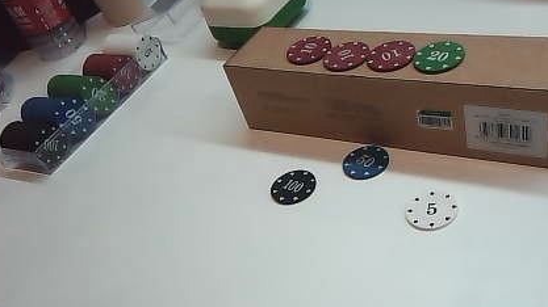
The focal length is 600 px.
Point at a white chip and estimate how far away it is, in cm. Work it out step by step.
Location: (434, 209)
Edge pixels: (409, 222), (454, 199)
Size in pixels = √((454 - 409)² + (222 - 199)²) = 51 px
True size ≈ 3.7 cm
Depth = focal length × true size / size in pixels = 600 × 3.7 / 51 = 43.5 cm
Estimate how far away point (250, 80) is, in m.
0.517
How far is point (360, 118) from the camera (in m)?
0.489
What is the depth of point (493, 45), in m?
0.444
